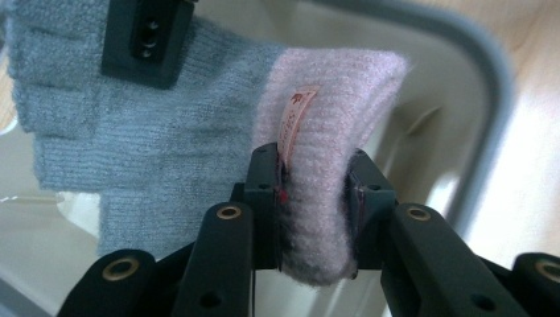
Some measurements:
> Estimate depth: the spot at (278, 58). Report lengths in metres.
0.126 metres.
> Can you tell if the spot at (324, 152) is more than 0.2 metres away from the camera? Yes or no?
No.
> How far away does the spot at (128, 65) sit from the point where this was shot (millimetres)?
89 millimetres.
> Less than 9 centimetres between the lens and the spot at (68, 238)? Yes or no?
No.
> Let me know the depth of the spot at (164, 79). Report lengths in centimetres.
9.8 centimetres.
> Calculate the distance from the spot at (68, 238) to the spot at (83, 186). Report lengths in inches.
4.8 inches.
